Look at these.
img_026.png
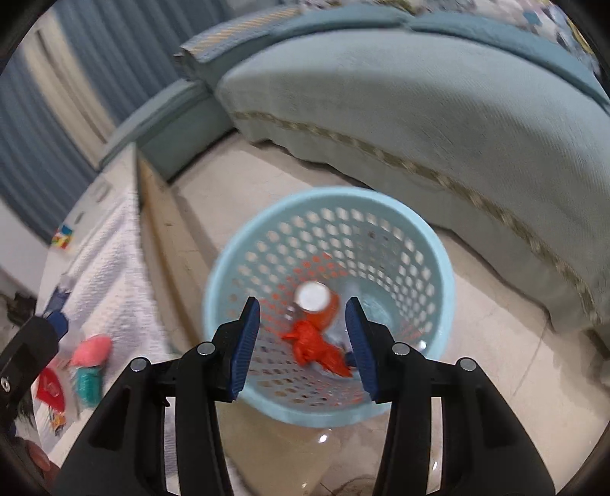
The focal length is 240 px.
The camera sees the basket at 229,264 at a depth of 28.4 cm.
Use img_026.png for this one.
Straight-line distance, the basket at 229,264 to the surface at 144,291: 11.3 cm.
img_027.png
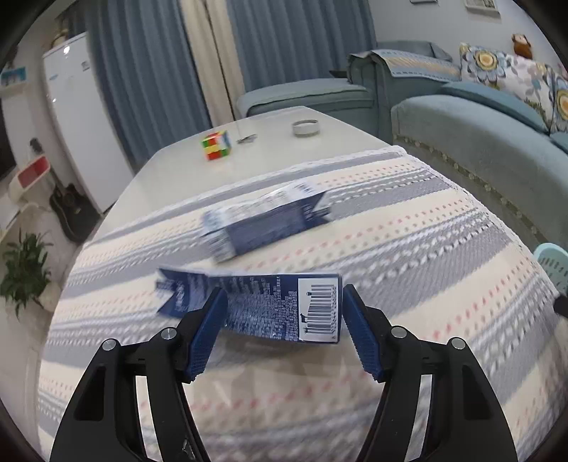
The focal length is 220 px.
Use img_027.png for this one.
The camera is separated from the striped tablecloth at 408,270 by 16.9 cm.
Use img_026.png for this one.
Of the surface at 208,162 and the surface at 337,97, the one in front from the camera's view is the surface at 337,97.
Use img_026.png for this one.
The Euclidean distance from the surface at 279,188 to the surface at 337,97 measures 43.6 cm.
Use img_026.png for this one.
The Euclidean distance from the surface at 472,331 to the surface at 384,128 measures 48.9 cm.
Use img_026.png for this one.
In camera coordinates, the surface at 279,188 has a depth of 84.0 cm.
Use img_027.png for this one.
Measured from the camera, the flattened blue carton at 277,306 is 11.7 cm away.
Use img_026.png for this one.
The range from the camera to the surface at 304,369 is 34.1 cm.
